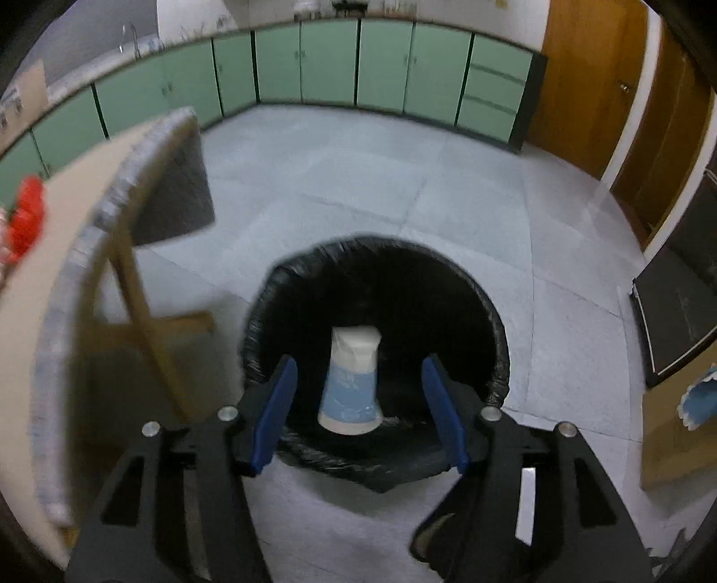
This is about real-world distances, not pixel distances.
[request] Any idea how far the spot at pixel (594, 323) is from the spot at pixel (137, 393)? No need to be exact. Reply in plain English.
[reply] Straight line: 1.42 metres.
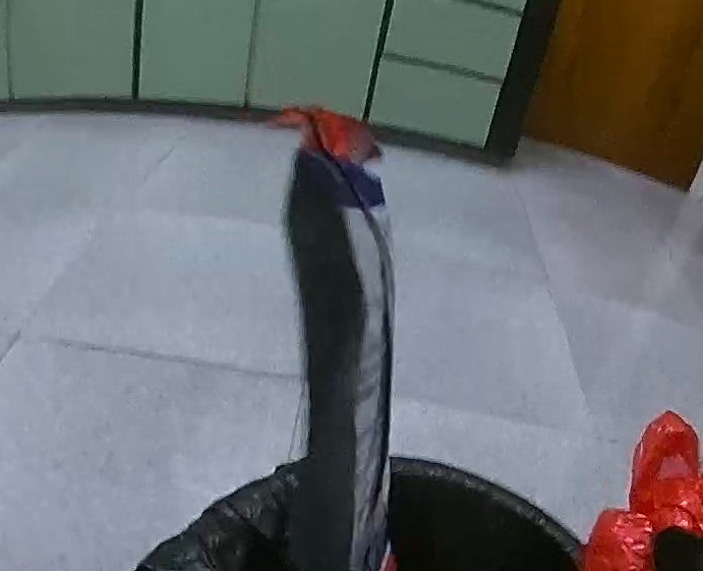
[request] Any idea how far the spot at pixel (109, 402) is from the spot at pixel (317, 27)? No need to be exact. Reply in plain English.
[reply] Straight line: 1.33 metres.
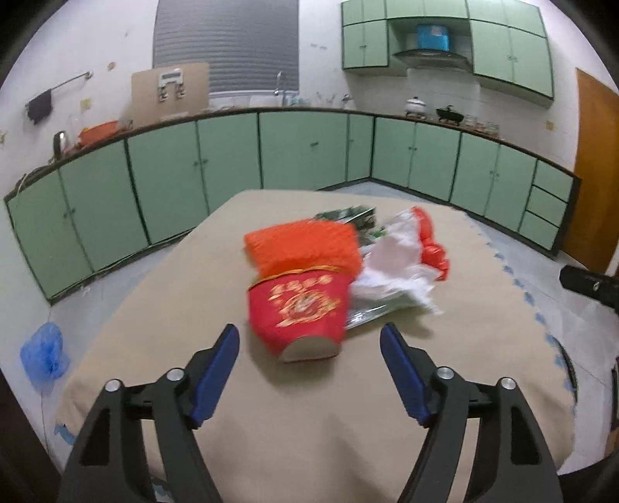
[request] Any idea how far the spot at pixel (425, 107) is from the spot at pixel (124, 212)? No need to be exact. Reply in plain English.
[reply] Straight line: 2.93 metres.
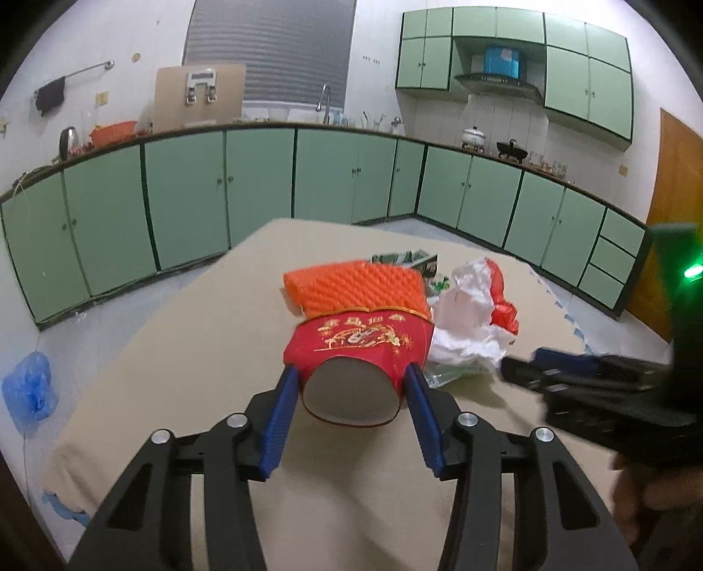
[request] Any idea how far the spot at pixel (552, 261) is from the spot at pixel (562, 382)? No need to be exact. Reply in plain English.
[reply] Straight line: 2.15 metres.
